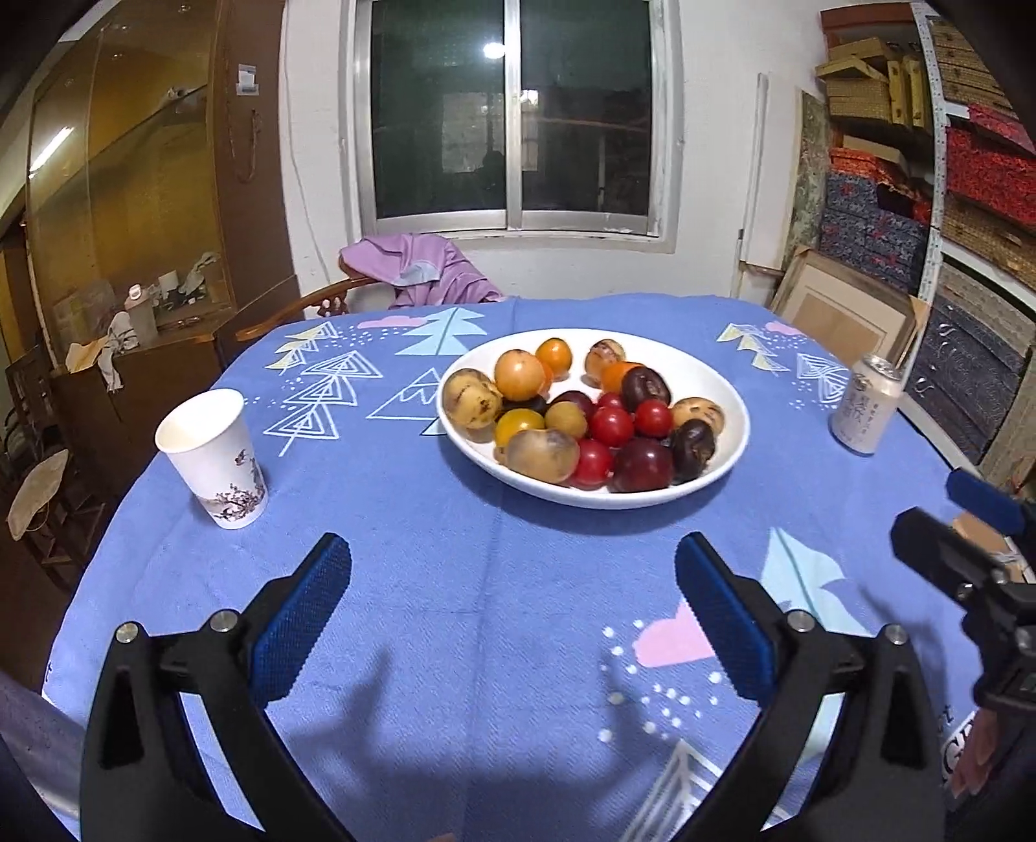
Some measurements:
### Suppose the image were accidentally flipped horizontally. Would the small round yellow-brown fruit at [472, 401] then show up to the right or left of the white paper cup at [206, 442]?
Options: left | right
left

### Listing them right to left as the camera sees them, which should I name first, the white paper cup or the small round yellow-brown fruit at [472, 401]?
Options: the small round yellow-brown fruit | the white paper cup
the small round yellow-brown fruit

